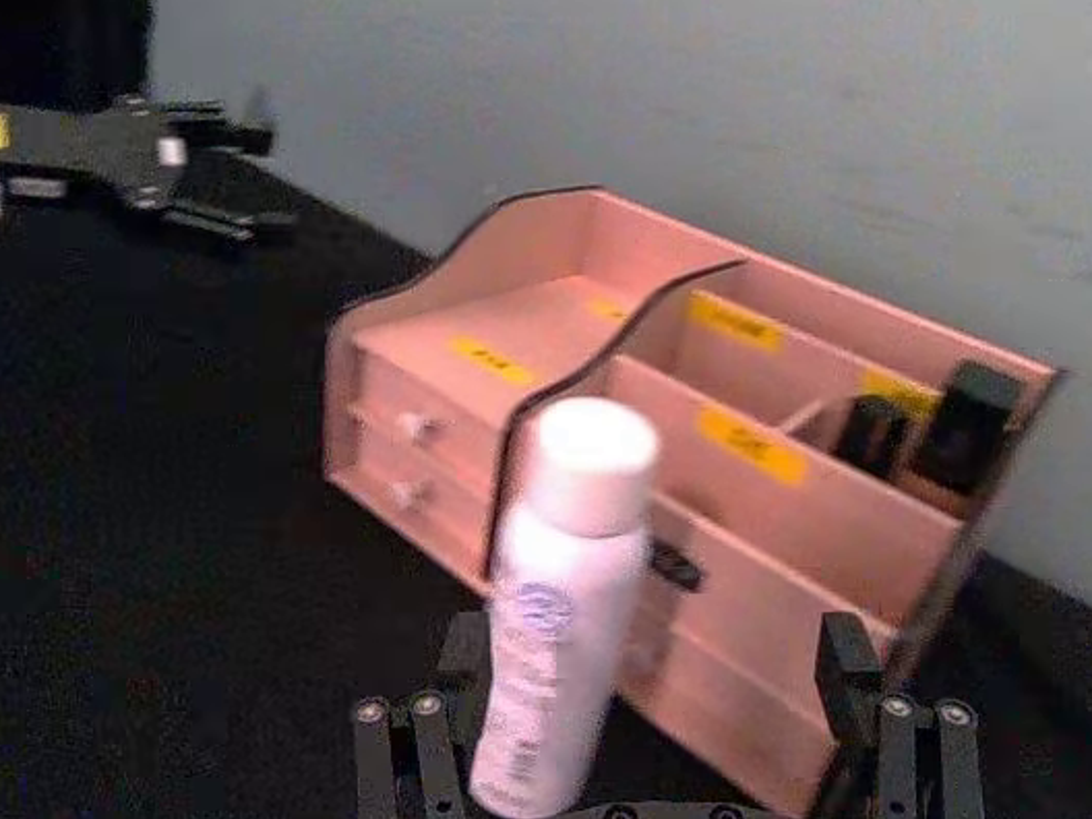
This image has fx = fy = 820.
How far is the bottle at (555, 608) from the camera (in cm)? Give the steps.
Real span ≈ 4.3 cm
Opposite edges: (490, 601), (632, 617)
Span in the image = sqrt((632 - 490)^2 + (617 - 601)^2) = 143 px
Depth = focal length * real span / span in the image = 820 * 4.3 / 143 = 24.7 cm
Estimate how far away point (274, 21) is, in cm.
77.8
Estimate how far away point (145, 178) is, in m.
0.382
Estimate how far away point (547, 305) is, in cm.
45.8
